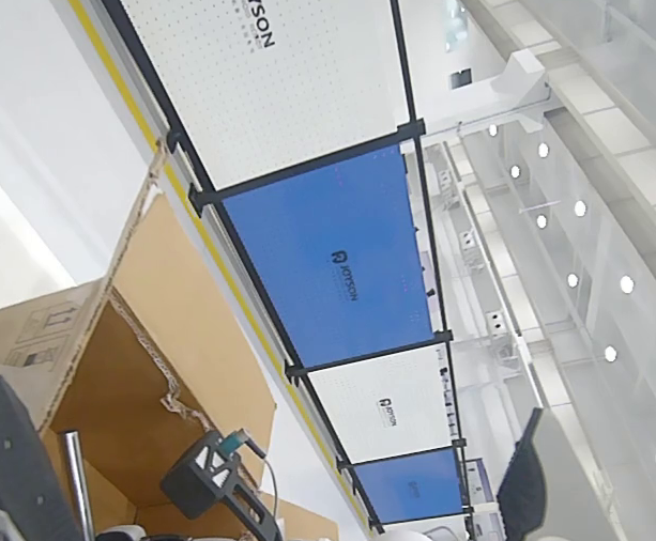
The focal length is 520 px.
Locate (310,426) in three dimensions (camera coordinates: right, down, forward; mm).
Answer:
(-118, 1215, 3913)

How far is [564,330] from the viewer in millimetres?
6980

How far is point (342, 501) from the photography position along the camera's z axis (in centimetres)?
430.0

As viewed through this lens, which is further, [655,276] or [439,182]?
[439,182]

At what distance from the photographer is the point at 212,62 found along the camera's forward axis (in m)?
2.345

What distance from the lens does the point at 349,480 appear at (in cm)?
449.6

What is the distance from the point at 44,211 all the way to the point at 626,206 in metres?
6.512

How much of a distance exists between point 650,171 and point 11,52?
20.581ft

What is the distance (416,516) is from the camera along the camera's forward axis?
4987 mm

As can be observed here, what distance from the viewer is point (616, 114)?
6.590 m

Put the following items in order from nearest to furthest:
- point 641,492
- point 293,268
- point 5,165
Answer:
point 5,165, point 293,268, point 641,492

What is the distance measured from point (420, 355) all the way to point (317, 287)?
979mm

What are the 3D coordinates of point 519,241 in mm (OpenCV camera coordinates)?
(2630, -366, 7601)

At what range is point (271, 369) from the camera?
3294 millimetres

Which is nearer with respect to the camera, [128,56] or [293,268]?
[128,56]

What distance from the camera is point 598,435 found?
6.209 metres

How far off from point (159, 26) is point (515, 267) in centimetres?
616.0
